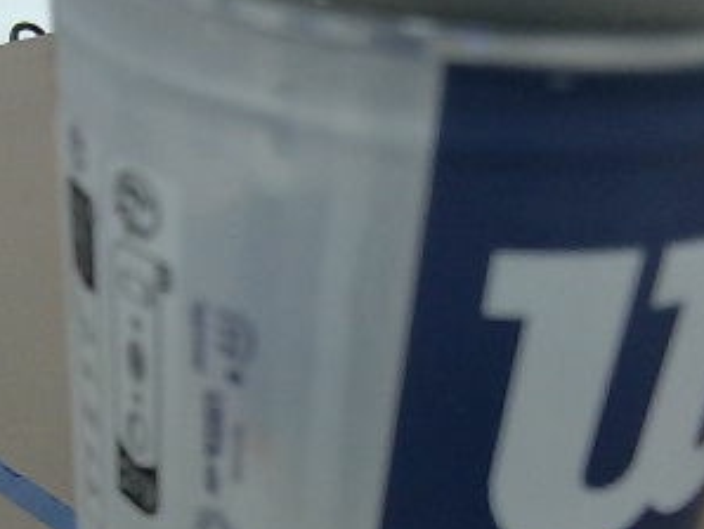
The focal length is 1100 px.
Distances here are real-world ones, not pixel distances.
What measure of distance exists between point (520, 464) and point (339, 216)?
3.1cm

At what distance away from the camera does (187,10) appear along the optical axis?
3.22 inches

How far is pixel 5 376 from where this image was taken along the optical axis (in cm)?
37.5

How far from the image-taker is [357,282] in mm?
86

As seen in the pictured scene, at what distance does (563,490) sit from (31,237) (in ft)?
1.290

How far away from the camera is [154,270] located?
3.55 inches

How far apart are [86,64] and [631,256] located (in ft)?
0.156

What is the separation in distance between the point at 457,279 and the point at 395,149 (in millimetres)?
12

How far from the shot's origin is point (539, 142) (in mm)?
89

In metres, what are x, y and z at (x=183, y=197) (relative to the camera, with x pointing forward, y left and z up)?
(0.086, 0.013, 0.005)

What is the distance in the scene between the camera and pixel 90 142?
0.297ft

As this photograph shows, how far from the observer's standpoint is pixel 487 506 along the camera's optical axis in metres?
0.099

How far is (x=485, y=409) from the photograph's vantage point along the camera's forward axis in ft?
0.309

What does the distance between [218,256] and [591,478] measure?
0.045 metres

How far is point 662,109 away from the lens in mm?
79

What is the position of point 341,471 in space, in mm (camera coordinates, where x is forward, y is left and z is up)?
(94, 1, -18)

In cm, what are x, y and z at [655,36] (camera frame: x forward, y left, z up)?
(7.6, -2.0, 1.5)
